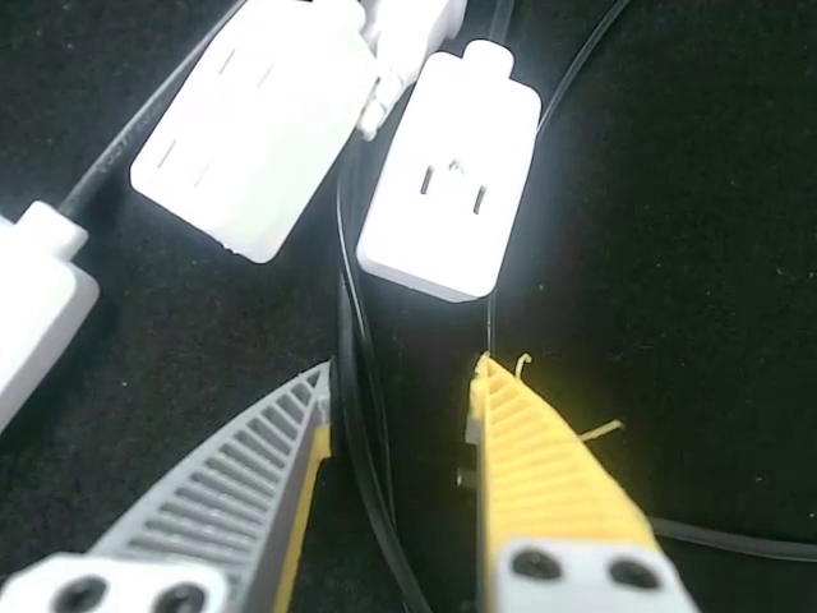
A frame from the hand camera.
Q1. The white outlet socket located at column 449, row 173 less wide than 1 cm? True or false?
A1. false

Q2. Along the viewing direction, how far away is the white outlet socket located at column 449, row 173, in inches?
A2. 4.9

